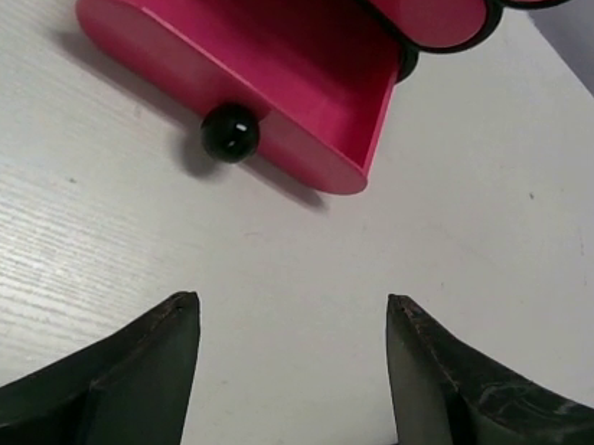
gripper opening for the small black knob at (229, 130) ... 2.9 cm
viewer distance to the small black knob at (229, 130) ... 28.3 cm
